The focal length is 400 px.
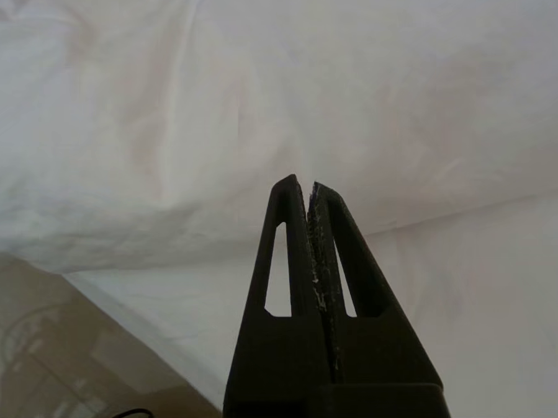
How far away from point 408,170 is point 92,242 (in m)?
0.187

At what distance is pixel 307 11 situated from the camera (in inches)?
8.54

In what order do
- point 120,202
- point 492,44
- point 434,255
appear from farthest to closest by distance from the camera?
point 434,255 > point 120,202 > point 492,44

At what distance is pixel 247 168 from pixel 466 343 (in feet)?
0.551

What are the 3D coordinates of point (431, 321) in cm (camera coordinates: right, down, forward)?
(9.5, 7.0, 24.8)

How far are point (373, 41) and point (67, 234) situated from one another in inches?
7.99

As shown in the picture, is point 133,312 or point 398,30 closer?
point 398,30

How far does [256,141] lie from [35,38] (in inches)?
6.55

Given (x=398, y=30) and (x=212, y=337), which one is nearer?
(x=398, y=30)

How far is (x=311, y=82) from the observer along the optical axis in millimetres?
214

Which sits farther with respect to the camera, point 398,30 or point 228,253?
point 228,253

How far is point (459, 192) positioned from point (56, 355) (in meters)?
0.984

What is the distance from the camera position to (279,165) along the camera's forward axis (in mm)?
217

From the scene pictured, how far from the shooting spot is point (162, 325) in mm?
289

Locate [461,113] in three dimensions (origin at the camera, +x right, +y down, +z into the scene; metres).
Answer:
(0.092, -0.048, 0.201)

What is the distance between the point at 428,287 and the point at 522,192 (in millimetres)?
80

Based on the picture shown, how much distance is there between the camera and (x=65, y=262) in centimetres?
26.5

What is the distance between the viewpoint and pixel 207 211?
21.9 centimetres

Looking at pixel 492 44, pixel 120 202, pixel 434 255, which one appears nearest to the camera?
pixel 492 44

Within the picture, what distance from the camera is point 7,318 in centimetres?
95.2

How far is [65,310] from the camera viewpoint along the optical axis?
0.942m

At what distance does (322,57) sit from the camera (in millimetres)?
213

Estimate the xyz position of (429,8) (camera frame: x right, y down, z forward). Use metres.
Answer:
(0.074, -0.099, 0.196)
